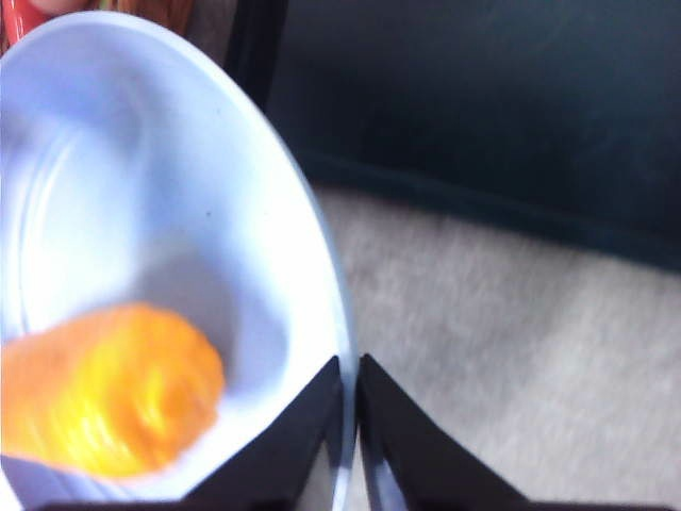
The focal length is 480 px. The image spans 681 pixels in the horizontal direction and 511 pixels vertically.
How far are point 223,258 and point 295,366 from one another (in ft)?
0.124

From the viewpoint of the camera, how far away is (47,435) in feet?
0.440

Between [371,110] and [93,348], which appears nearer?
[93,348]

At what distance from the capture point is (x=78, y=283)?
16.5 cm

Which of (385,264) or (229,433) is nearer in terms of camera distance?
(229,433)

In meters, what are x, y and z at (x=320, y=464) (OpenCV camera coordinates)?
(-0.005, 0.036, 0.082)

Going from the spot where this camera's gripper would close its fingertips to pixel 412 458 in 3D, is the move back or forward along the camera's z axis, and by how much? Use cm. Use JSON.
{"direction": "back", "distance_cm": 4.9}

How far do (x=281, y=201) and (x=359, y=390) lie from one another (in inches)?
2.00

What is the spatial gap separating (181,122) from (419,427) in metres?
0.102

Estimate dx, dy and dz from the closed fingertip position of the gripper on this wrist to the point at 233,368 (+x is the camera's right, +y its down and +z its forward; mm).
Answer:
(-34, 3, 14)

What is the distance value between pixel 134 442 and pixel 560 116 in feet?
0.591

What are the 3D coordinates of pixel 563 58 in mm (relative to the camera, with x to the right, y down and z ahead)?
(82, -75, 184)

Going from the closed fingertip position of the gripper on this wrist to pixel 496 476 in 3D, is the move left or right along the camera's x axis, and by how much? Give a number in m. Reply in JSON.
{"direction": "right", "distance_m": 0.020}

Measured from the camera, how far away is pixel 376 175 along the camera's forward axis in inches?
8.78

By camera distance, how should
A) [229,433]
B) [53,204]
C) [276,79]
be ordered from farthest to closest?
[276,79] → [53,204] → [229,433]

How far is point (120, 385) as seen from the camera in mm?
128

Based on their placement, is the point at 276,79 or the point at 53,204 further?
the point at 276,79

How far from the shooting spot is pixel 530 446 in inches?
7.44

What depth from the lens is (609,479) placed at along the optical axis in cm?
17.5

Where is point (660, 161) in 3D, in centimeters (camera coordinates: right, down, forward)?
(10.8, -3.2, 16.8)

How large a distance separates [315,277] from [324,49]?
0.161 meters

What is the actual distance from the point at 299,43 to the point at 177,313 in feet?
0.535

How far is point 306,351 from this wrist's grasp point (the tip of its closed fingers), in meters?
0.013

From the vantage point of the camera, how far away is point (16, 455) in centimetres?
14.5

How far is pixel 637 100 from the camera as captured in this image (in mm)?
172

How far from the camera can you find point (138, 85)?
0.439 feet

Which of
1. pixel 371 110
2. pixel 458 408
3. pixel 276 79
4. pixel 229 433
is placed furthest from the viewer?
pixel 276 79
